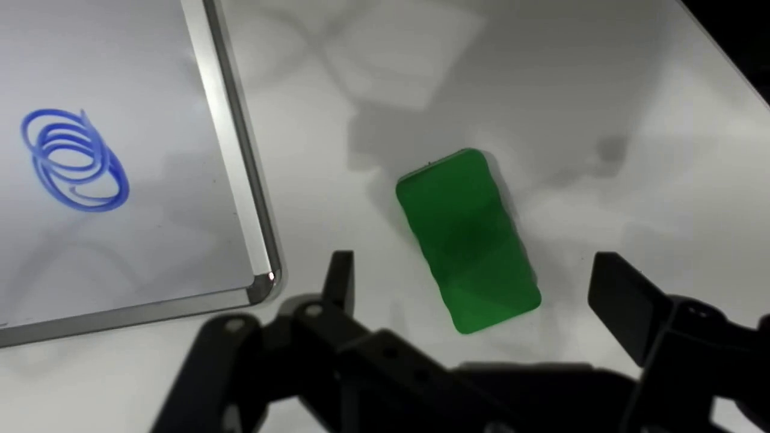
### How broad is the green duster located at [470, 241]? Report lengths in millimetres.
56 millimetres

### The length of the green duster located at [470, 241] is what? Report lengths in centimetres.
10.6 centimetres

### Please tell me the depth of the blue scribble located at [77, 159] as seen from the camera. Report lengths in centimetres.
27.3 centimetres

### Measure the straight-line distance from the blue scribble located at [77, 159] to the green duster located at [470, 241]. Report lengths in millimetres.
246 millimetres

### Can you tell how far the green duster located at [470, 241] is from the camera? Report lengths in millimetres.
259 millimetres

